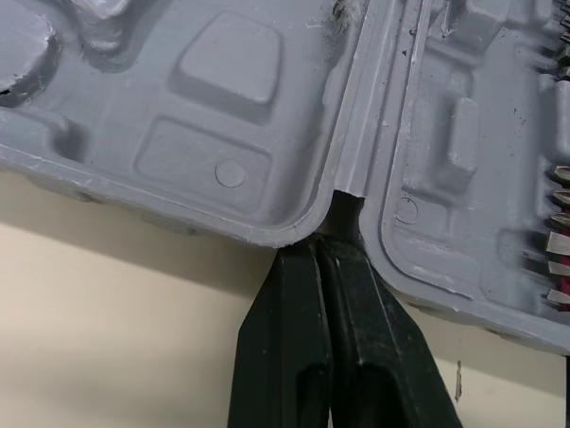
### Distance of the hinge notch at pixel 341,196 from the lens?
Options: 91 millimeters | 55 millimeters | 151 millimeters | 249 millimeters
91 millimeters

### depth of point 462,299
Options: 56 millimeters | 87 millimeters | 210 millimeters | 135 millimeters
87 millimeters

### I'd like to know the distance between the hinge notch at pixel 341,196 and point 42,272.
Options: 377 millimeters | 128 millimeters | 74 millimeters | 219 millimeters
74 millimeters

